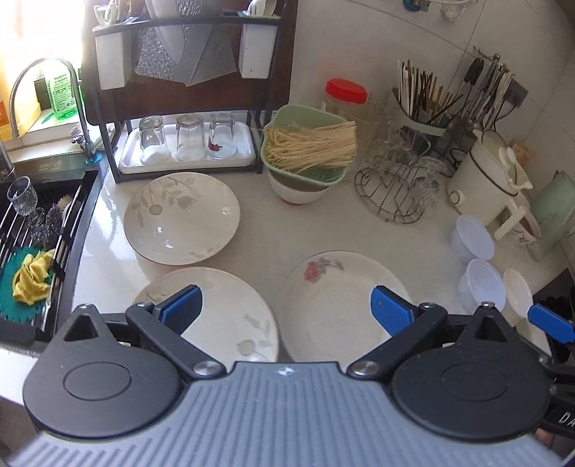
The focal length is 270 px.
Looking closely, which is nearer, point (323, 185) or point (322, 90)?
point (323, 185)

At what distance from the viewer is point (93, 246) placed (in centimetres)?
35.1

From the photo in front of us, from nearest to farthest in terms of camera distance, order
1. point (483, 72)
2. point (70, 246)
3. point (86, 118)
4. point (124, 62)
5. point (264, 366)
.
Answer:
1. point (264, 366)
2. point (124, 62)
3. point (70, 246)
4. point (86, 118)
5. point (483, 72)

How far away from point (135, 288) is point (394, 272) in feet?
1.35

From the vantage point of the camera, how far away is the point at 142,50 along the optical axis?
0.29 m

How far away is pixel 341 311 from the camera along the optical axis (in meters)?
0.37

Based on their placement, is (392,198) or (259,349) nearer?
(259,349)

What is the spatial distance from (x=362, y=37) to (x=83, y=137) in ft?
2.12

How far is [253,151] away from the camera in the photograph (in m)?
0.53

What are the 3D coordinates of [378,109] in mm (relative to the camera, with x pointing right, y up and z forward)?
(213, 272, 557)

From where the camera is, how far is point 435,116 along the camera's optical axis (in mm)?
531

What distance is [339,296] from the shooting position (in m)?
0.38

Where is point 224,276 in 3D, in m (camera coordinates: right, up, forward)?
(-0.081, -0.065, 0.340)

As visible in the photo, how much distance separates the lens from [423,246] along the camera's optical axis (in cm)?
49.0

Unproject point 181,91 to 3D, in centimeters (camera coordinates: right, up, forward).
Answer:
(-19.0, 24.3, 41.6)

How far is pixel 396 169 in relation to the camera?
0.53 m

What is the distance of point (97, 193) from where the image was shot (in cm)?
41.7

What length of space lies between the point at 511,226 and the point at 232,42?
715mm

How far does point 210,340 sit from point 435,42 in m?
0.79

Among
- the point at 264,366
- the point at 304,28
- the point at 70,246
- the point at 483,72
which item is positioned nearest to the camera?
the point at 264,366

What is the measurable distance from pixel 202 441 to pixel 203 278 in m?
0.32

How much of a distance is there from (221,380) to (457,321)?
0.286 feet

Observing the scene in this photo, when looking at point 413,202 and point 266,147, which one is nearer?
point 266,147
